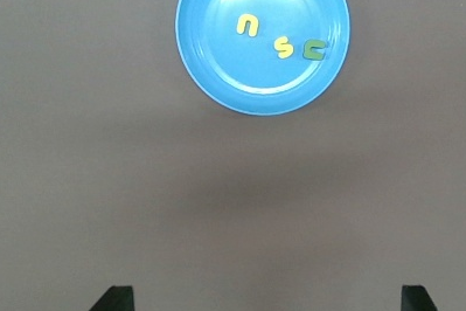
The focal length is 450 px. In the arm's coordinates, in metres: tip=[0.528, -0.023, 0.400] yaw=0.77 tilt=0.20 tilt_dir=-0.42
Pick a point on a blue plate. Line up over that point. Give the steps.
Blue plate: at (262, 20)
Spot straight below the gripper: (263, 86)
Error right in the picture ~ 0.002 m
Error up in the picture ~ 0.078 m
Picture right, in the arm's axes = (cos(yaw), sin(yaw)) = (cos(0.77), sin(0.77)) = (0.718, 0.696)
Picture up, in the arm's axes = (-sin(yaw), cos(yaw)) = (-0.696, 0.718)
Move = error right * picture right + error up * picture up = 0.002 * (0.718, 0.696) + 0.078 * (-0.696, 0.718) = (-0.053, 0.057) m
New position = tip + move = (0.528, -0.023) + (-0.053, 0.057) = (0.475, 0.034) m
Length of the move = sqrt((-0.053)**2 + 0.057**2) = 0.078 m
Already lined up (within 0.02 m)? 0.078 >= 0.02, so no
